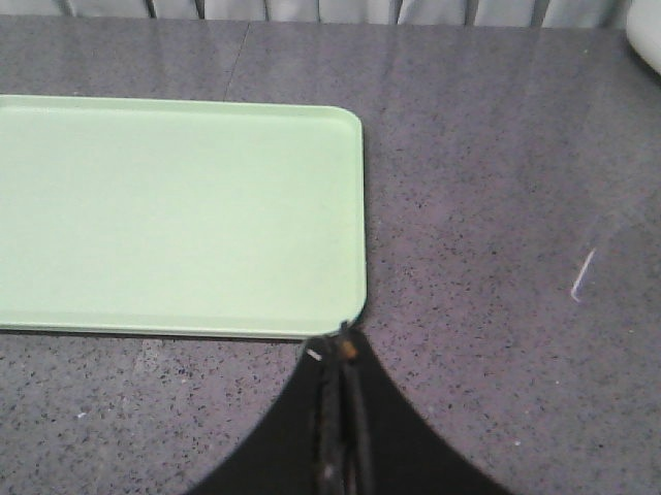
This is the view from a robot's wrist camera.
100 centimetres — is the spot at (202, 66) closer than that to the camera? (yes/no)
Yes
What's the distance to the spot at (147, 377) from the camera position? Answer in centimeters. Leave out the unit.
29.9
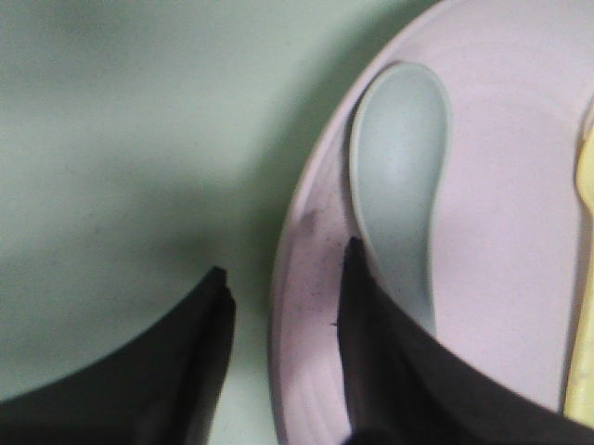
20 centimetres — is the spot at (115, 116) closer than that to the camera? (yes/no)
Yes
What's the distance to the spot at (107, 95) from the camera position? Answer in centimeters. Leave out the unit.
12.1
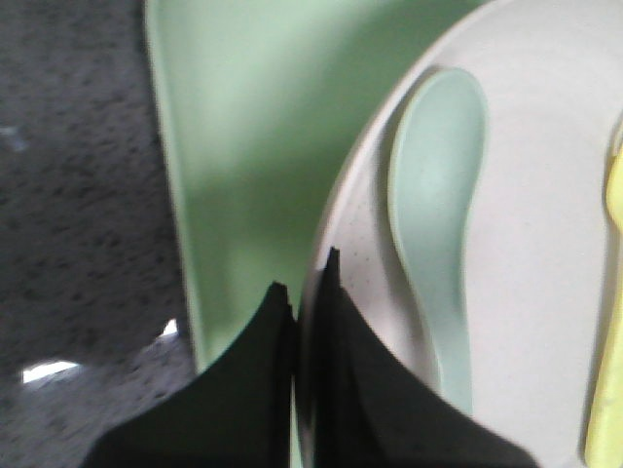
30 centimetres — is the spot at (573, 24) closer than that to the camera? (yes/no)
Yes
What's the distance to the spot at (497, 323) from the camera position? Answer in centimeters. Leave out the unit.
19.0
